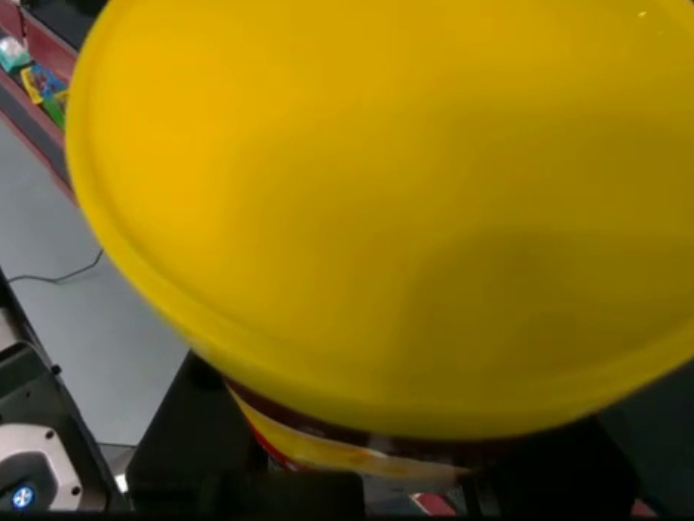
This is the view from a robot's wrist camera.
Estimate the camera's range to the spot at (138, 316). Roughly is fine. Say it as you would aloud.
One hundred twenty-nine centimetres.

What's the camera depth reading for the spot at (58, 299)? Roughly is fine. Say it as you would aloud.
One hundred thirty-five centimetres.

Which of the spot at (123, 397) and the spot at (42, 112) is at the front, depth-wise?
The spot at (42, 112).

